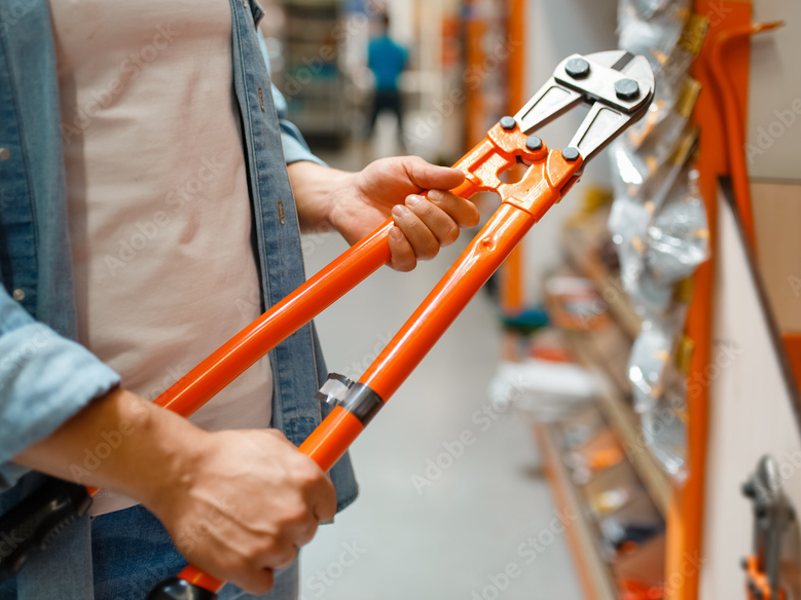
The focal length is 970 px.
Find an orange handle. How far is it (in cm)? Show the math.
Pixel: (429, 322)
Edges: (201, 587), (574, 161)
Apparent span = sqrt((574 - 201)**2 + (587 - 161)**2) = 566 px
Real span ~ 47.0 cm
Distance from the camera = focal length * real span / apparent span = 970 * 47.0 / 566 = 80.5 cm
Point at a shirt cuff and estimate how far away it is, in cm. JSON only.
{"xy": [0, 412], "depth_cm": 64.3}
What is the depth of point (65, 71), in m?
0.761
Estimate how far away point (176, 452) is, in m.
0.659
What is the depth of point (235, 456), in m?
0.663
